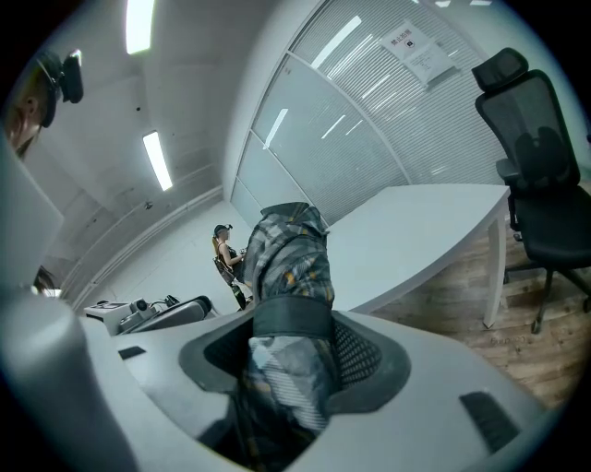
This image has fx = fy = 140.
- the spot at pixel 394,239 depth estimate: 41 cm
- measured depth of the spot at pixel 334,173: 133 cm
- distance camera to the spot at pixel 196,152: 239 cm
- the spot at pixel 366,265 observed depth: 41 cm
- the spot at pixel 193,191 depth estimate: 293 cm
